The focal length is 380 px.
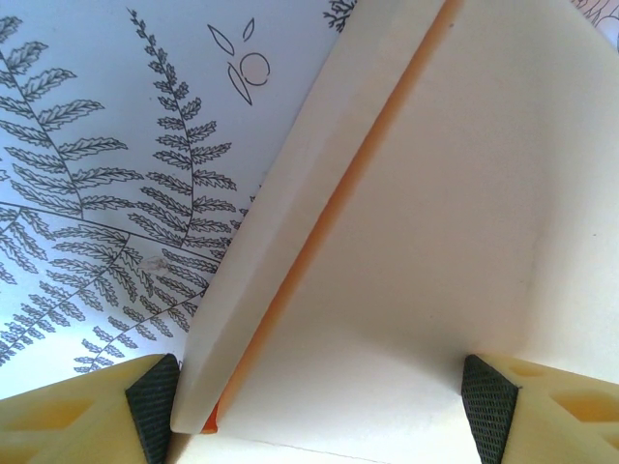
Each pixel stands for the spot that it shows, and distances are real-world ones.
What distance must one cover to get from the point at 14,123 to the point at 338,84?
7.2 centimetres

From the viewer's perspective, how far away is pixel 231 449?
8.5 cm

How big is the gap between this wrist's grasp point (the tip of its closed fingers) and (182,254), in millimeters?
48

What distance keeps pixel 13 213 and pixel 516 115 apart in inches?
4.56

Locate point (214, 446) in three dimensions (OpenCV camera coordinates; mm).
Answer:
(-22, 48, 83)

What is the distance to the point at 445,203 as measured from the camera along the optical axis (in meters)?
0.08

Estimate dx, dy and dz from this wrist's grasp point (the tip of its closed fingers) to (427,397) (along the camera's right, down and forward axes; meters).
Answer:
(0.028, 0.008, 0.003)

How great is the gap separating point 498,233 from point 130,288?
9.6 centimetres

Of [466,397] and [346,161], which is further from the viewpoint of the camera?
[466,397]

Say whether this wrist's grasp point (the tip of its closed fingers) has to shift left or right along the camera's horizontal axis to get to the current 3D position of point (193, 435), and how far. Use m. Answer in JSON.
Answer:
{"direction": "left", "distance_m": 0.028}

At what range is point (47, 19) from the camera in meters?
0.08

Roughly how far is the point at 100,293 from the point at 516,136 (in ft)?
0.36

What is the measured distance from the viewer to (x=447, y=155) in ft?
0.24

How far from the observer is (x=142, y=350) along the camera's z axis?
11.2 centimetres

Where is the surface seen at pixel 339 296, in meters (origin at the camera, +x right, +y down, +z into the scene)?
(0.006, 0.013, 0.079)

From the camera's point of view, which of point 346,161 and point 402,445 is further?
point 402,445

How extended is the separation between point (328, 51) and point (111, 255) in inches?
3.03

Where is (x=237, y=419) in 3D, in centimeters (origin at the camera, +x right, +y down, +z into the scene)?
(-1.7, 4.1, 8.2)

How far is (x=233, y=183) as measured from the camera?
10.0 centimetres

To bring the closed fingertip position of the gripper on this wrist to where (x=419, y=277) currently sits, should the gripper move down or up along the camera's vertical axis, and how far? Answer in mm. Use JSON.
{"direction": "up", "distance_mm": 24}

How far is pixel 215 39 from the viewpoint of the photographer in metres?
0.09

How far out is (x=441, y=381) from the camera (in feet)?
0.31

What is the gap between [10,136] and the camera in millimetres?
84

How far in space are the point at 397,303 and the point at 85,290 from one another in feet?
0.27
